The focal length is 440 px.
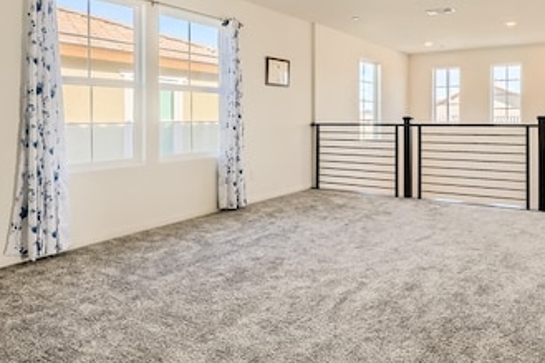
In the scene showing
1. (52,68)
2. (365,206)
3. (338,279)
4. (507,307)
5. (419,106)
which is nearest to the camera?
(507,307)

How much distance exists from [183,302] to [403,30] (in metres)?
5.32

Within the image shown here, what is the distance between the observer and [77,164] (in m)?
4.07

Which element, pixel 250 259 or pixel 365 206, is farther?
pixel 365 206

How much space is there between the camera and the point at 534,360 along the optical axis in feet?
6.09

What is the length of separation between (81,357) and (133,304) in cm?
55

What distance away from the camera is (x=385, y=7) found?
5066mm

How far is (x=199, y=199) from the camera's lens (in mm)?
5016

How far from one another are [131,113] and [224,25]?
1.41m

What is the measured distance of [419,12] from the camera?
206 inches

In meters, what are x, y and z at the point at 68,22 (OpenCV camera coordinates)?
(-1.62, -1.33, 3.85)

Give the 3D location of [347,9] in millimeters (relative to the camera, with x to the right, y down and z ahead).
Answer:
(935, -2170, 5238)

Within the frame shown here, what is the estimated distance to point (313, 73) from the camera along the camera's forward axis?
627 centimetres

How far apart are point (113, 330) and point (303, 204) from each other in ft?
10.1

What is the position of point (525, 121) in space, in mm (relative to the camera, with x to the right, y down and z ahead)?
(4734, -1085, 7465)

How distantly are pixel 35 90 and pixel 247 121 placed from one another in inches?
90.2

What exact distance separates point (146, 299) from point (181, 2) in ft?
9.67

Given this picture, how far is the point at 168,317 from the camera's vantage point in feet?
8.64

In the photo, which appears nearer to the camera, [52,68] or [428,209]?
[52,68]

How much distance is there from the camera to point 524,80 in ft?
24.2

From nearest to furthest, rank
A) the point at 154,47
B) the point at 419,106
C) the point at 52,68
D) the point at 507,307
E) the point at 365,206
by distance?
1. the point at 507,307
2. the point at 52,68
3. the point at 154,47
4. the point at 365,206
5. the point at 419,106

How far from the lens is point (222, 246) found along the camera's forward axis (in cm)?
388
